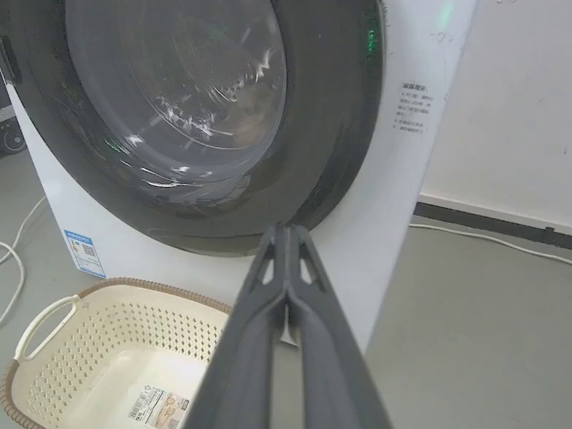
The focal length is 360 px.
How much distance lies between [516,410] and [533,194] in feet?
1.72

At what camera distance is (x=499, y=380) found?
0.63 metres

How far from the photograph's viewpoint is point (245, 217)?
434 mm

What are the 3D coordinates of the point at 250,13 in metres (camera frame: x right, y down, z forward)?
(-0.038, -0.215, 0.380)

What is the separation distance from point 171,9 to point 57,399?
1.858ft

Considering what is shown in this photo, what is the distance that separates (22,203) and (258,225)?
91.6 centimetres

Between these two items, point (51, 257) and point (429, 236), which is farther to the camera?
point (429, 236)

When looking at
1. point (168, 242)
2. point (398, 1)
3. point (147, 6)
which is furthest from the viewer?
point (168, 242)

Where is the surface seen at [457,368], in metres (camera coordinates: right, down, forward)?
(0.313, 0.280, 0.649)

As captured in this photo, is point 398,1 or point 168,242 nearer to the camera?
point 398,1

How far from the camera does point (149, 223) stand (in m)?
0.51

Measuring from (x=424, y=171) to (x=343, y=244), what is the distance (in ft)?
0.46

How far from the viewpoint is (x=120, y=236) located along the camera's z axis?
625 mm

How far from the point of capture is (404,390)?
0.61 m

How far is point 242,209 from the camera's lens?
0.43 m

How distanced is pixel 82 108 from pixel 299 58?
333 millimetres

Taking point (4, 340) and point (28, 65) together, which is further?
point (4, 340)

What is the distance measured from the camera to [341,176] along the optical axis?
354mm

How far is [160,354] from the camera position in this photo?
24.72 inches

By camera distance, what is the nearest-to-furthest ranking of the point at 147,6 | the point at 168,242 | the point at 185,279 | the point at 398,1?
the point at 398,1, the point at 147,6, the point at 168,242, the point at 185,279

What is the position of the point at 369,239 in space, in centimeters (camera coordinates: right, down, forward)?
(10.4, 3.1, 44.8)

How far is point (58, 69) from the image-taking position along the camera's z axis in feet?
1.50

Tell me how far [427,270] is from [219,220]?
0.59 metres
